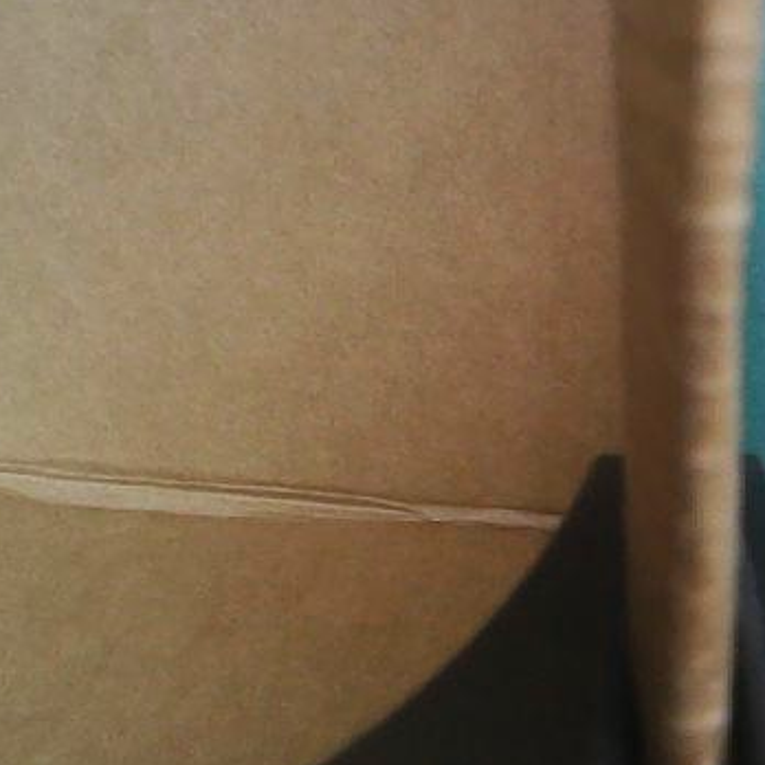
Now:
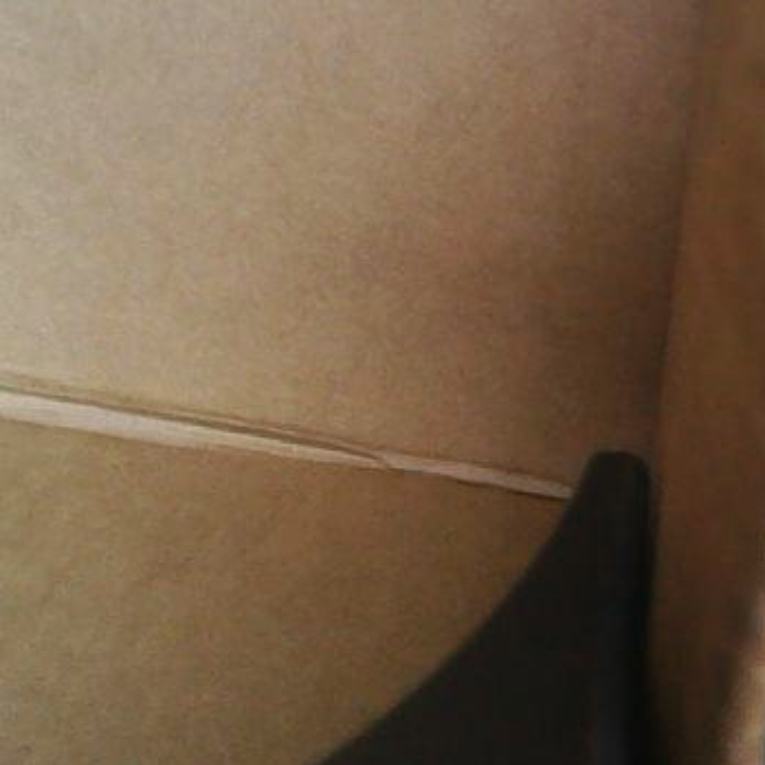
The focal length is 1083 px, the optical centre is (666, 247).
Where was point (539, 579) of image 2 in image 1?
on the gripper
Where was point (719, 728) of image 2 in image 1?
on the gripper
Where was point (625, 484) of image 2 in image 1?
on the gripper
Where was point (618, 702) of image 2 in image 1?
on the gripper
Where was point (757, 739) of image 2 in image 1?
on the gripper
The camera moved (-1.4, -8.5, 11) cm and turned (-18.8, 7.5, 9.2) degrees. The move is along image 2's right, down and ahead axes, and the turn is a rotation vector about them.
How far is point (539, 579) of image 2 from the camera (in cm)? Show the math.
Same point in image 1: it moves with the camera, so can't triangulate
Depth by eye ≈ 9.1 cm
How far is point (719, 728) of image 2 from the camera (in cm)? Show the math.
Same point in image 1: it moves with the camera, so can't triangulate
Depth by eye ≈ 7.8 cm
